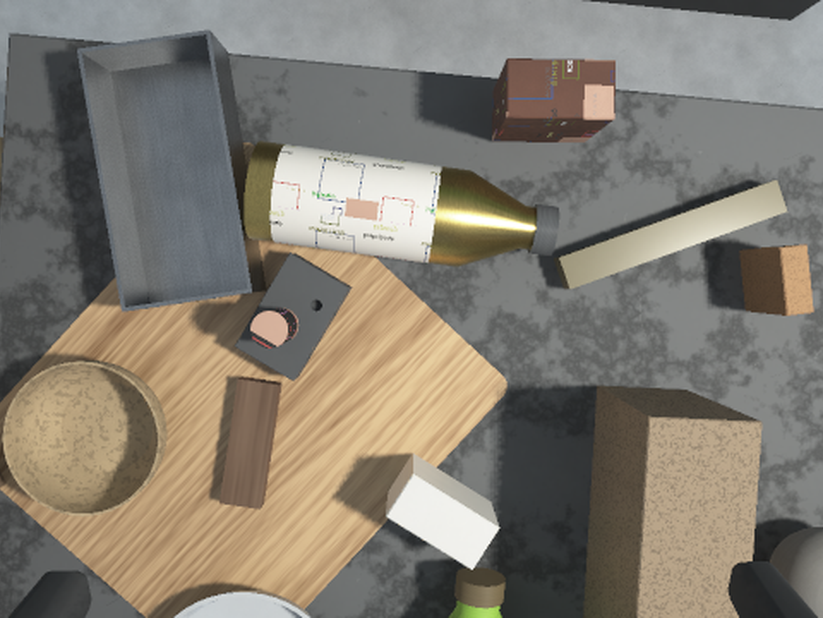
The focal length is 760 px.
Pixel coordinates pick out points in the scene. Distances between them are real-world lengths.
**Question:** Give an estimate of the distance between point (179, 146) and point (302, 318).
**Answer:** 13.6 cm

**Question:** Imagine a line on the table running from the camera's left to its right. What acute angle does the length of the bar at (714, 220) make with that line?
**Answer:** 20°

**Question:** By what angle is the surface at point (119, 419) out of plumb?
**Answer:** 90°

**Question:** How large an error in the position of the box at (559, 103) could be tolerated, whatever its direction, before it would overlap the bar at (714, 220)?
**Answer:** 6.3 cm

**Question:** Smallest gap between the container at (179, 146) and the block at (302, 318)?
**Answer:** 0.4 cm

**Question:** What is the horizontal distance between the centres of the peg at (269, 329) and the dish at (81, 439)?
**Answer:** 13.3 cm

